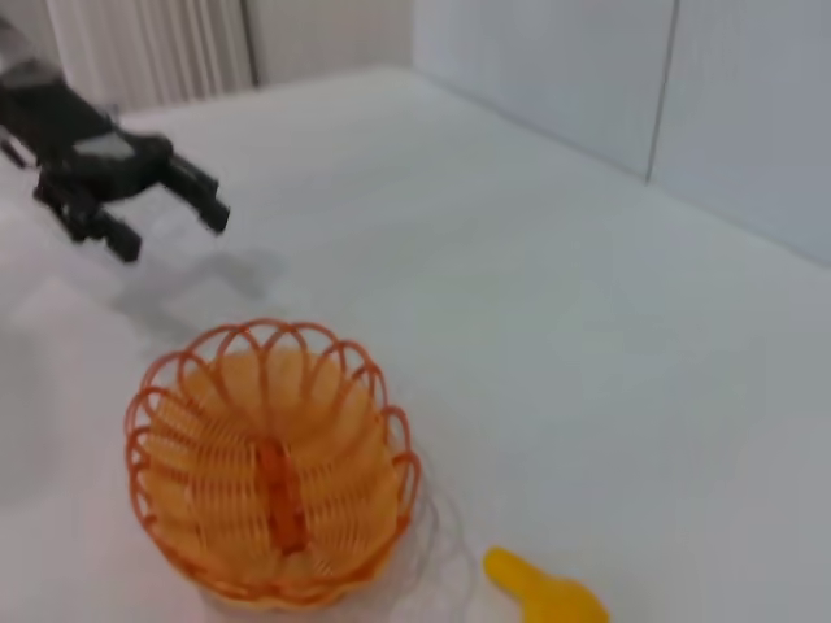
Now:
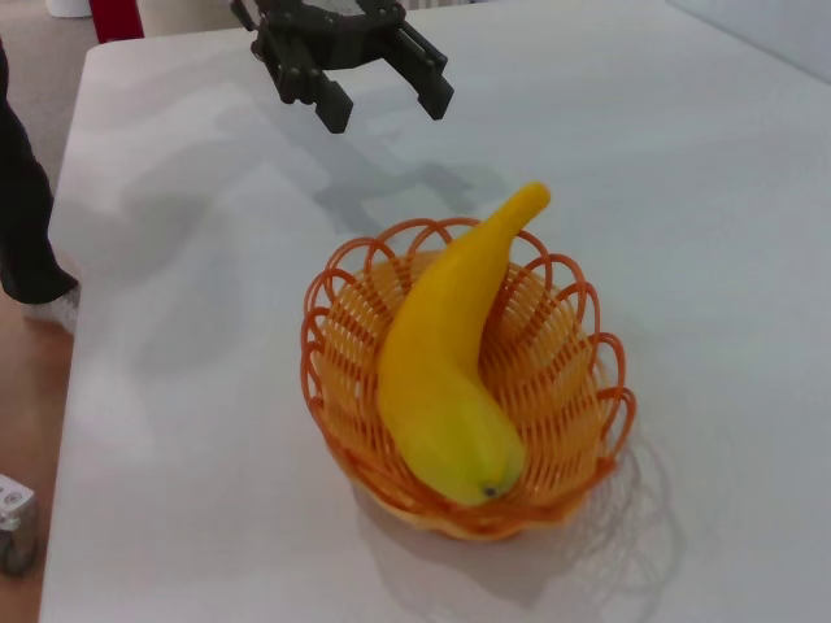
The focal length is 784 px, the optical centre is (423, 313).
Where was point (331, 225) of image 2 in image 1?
[133, 330]
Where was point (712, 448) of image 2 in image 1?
[491, 482]
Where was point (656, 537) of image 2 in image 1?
[455, 569]
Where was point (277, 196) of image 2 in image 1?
[75, 311]
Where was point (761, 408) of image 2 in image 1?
[525, 440]
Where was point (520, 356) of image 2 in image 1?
[328, 434]
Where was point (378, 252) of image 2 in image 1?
[188, 361]
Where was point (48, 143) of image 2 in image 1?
out of view
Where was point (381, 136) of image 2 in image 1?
[170, 234]
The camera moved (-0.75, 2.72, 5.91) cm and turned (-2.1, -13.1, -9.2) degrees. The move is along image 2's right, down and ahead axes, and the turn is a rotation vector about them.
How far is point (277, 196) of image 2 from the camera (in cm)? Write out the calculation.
Same point in image 1: (75, 311)
Lens distortion: small
With the camera's turn undone = (75, 311) rotated by (2.1, 13.1, 9.2) degrees = (278, 245)
Shift in y = 245 - 196 = 49 px
Pixels from centre = 245 - 313 = -68 px
Depth = (focal length * move down - pixels from centre * move ahead) / shift = (784 * 2.72 - (-68) * 5.91) / 49 = (2132.48 - (-401.88)) / 49 = 2534.36 / 49 = 51.7 cm
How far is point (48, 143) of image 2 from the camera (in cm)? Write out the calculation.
Same point in image 1: out of view, so can't triangulate
Depth ~ 230.8 cm
